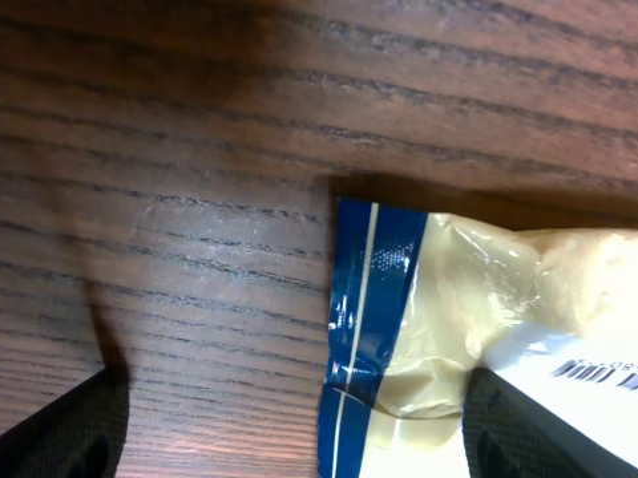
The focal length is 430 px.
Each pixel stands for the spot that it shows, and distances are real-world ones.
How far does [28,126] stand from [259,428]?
0.090m

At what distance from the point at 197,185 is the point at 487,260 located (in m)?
0.053

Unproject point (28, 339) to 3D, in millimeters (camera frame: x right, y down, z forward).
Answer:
(-58, 20, 82)

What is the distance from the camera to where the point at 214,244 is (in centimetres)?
7.5

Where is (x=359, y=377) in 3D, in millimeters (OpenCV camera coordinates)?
(9, 31, 97)

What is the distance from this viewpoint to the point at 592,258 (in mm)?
82

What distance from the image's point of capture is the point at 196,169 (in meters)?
0.066

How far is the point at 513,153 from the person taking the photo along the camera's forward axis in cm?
7.4

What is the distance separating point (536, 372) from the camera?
0.098 metres

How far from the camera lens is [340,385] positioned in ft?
0.332

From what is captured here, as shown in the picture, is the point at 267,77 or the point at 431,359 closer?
the point at 267,77

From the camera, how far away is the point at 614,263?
3.30 inches

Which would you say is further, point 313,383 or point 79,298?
point 313,383

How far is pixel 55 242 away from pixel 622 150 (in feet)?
0.322

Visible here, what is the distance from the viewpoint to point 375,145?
0.069 metres

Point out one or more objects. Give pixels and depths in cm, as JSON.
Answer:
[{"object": "barcode", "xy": [629, 380], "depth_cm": 10.3}]

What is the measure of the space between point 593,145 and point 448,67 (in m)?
0.031

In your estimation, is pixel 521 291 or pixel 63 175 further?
pixel 521 291
